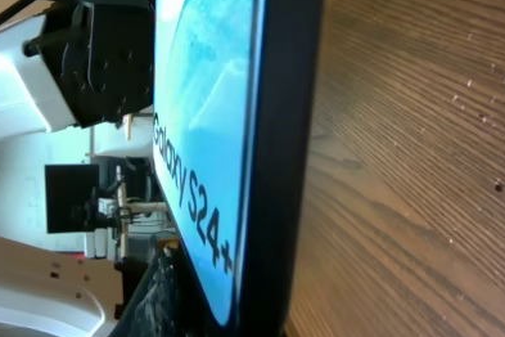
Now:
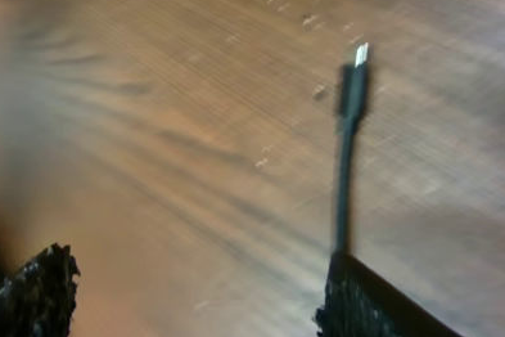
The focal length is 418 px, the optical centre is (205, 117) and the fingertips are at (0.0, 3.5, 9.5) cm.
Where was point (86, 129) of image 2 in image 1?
[321, 192]
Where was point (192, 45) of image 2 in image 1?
[393, 133]
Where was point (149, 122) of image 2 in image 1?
[364, 193]
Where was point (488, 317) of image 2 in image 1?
out of view
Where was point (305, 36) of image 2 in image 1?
[484, 131]
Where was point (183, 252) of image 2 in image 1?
[392, 308]
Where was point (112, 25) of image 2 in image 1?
[338, 113]
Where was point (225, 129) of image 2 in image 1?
[421, 206]
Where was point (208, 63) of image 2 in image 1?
[407, 149]
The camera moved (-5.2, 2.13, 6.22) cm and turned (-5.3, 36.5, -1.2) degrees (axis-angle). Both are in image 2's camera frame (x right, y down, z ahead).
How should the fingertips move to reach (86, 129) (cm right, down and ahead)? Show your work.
Same point in image 1: (321, 192)
Lens distortion: small
Corrected for the turn = (321, 192) rotated by (5.3, -36.5, 1.2) degrees = (43, 153)
Shift in x = 43 - 86 = -43 px
Pixels from centre = 43 - 205 = -162 px
Depth = (focal length * move right - pixels from centre * move ahead) / shift = (418 * (-5.2) - (-162) * 6.22) / (-43) = (-2173.6 - (-1007.64)) / (-43) = -1165.96 / (-43) = 27.1 cm
Right of the camera = (x - centre x) * depth / focal length = (86 - 205) * 27.1 / 418 = -7.7 cm
Down from the camera = (y - centre y) * depth / focal length = (129 - 117) * 27.1 / 418 = 0.8 cm
Offset = (right, down, depth) - fingertips = (-7.7, 0.8, 27.1) - (0.0, 3.5, 9.5) = (-7.7, -2.7, 17.6) cm
Between the fingers? no
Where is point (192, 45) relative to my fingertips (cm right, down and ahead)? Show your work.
Same point in image 1: (393, 133)
Lens distortion: small
Corrected for the turn = (393, 133) rotated by (5.3, -36.5, 1.2) degrees = (114, 94)
Shift in x = 114 - 192 = -78 px
Pixels from centre = 114 - 205 = -91 px
Depth = (focal length * move right - pixels from centre * move ahead) / shift = (418 * (-5.2) - (-91) * 6.22) / (-78) = (-2173.6 - (-566.02)) / (-78) = -1607.58 / (-78) = 20.6 cm
Right of the camera = (x - centre x) * depth / focal length = (192 - 205) * 20.6 / 418 = -0.6 cm
Down from the camera = (y - centre y) * depth / focal length = (45 - 117) * 20.6 / 418 = -3.5 cm
Offset = (right, down, depth) - fingertips = (-0.6, -3.5, 20.6) - (0.0, 3.5, 9.5) = (-0.6, -7.0, 11.1) cm
Between the fingers? no
